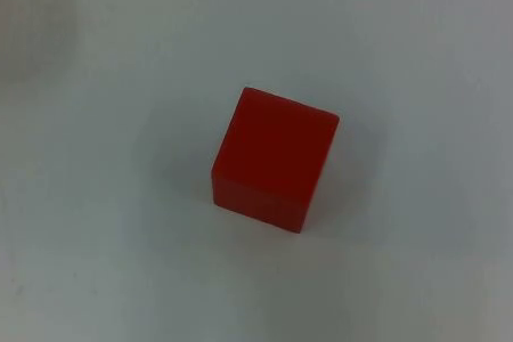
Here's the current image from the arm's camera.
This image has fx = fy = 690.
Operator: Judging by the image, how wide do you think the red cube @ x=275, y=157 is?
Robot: 4.9 centimetres.
